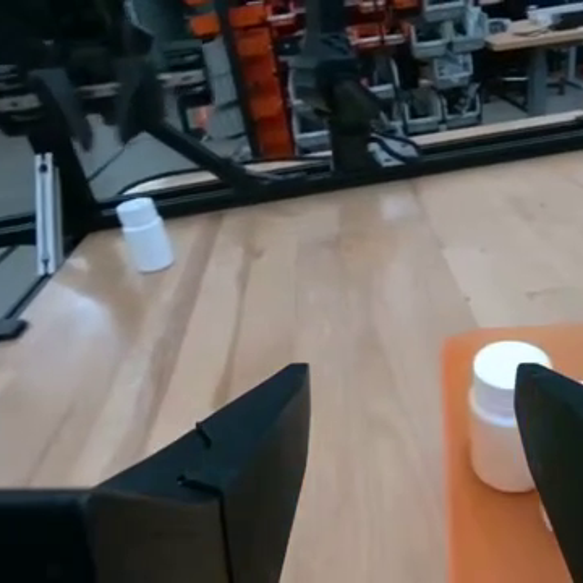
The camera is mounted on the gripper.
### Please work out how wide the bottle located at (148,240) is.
Roughly 41 millimetres.

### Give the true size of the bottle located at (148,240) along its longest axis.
Approximately 73 millimetres.

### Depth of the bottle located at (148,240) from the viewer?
Approximately 530 millimetres.

